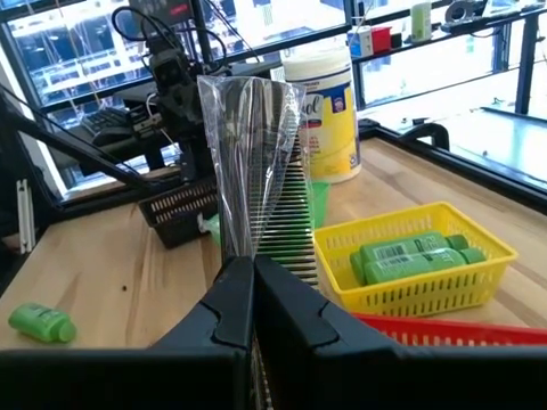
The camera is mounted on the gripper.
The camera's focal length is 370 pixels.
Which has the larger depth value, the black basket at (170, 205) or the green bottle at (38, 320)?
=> the black basket
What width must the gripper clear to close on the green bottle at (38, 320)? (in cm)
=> 3.6 cm
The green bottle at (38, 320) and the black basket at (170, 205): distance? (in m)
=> 0.291 m
